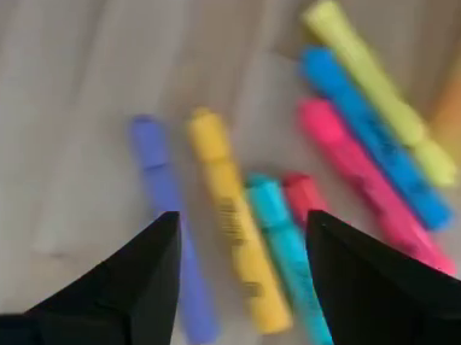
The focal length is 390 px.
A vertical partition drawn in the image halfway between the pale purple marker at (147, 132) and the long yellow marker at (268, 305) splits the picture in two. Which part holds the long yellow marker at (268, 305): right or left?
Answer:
Right.
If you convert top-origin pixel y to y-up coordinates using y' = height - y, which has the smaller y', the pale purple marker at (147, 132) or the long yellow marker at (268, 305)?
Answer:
The long yellow marker.
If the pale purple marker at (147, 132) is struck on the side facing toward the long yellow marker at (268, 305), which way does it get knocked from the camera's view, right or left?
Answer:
Left.
